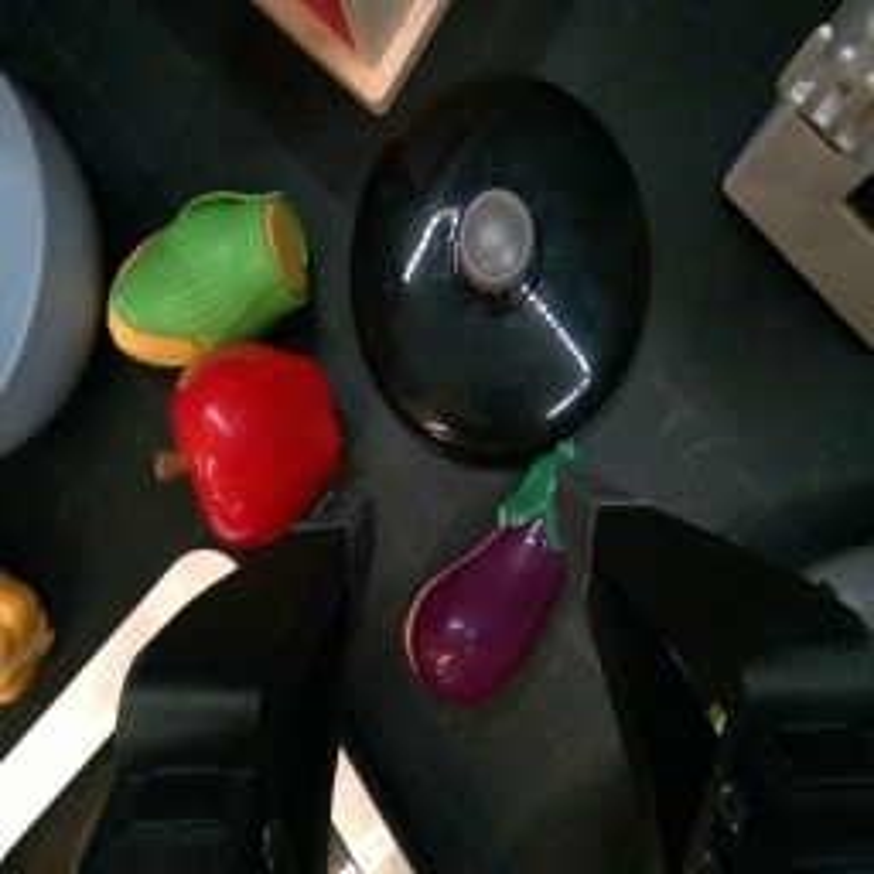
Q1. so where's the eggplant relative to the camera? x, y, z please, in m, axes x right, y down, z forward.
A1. (0.011, 0.048, 0.178)

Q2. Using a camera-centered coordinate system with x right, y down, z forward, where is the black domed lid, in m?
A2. (0.022, -0.047, 0.184)

